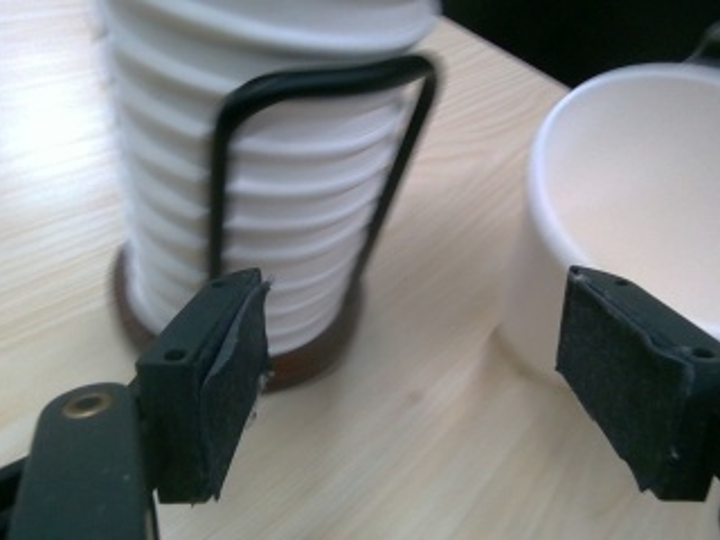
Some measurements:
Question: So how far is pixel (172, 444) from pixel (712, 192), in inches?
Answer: around 6.9 inches

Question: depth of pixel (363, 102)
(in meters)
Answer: around 0.119 meters

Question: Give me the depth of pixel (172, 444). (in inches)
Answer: around 2.7 inches

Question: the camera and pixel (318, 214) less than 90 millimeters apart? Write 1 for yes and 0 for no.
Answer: 0

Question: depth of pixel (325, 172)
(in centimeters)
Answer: around 13.0 centimeters

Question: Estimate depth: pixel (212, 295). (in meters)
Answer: around 0.089 meters

